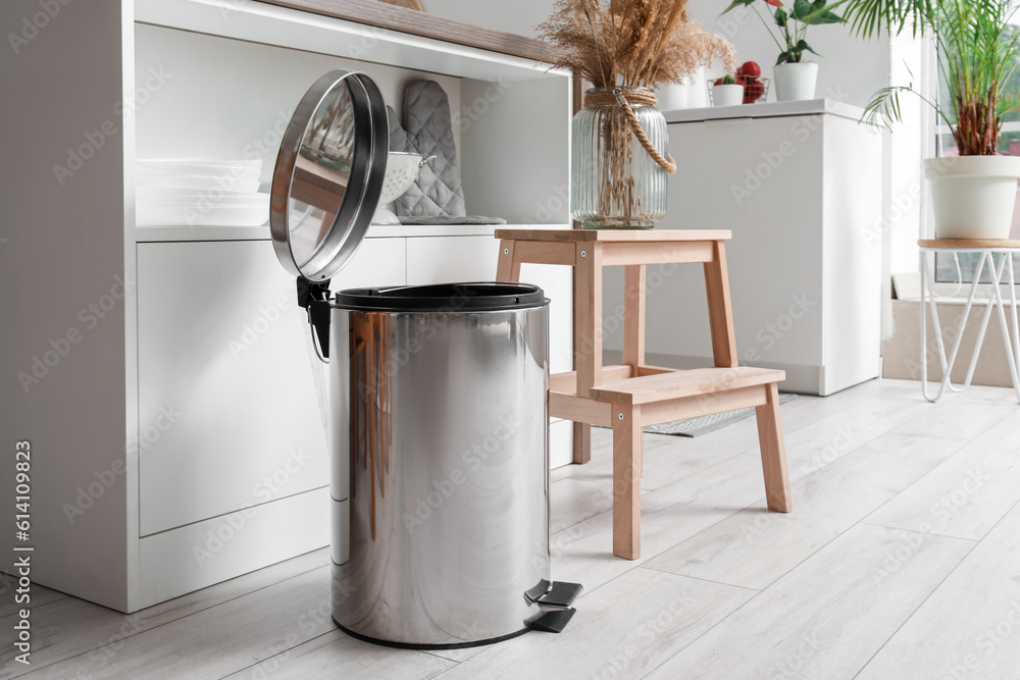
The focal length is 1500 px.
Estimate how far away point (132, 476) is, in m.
2.325
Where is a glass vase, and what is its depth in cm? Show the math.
Position in the image: (617, 168)
Edges: (607, 88), (619, 228)
Size in pixels = sqrt((619 - 607)**2 + (228 - 88)**2) = 141 px
Actual size ~ 26.1 cm
Depth = focal length * actual size / size in pixels = 1500 * 26.1 / 141 = 277.7 cm
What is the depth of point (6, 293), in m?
2.463
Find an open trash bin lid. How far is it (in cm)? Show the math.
Position in the image: (328, 175)
Edges: (304, 277), (353, 71)
Size in pixels = sqrt((353 - 304)**2 + (277 - 71)**2) = 212 px
Actual size ~ 34.4 cm
Depth = focal length * actual size / size in pixels = 1500 * 34.4 / 212 = 243.4 cm
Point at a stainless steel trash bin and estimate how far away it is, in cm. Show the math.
Position in the image: (416, 409)
Edges: (322, 79), (486, 641)
Size in pixels = sqrt((486 - 322)**2 + (641 - 79)**2) = 585 px
Actual size ~ 88.4 cm
Depth = focal length * actual size / size in pixels = 1500 * 88.4 / 585 = 226.7 cm
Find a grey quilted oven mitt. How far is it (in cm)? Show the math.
Position in the image: (427, 144)
Edges: (424, 81), (436, 215)
Size in pixels = sqrt((436 - 424)**2 + (215 - 81)**2) = 135 px
Actual size ~ 28.9 cm
Depth = focal length * actual size / size in pixels = 1500 * 28.9 / 135 = 321.1 cm
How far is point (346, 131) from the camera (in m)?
2.455
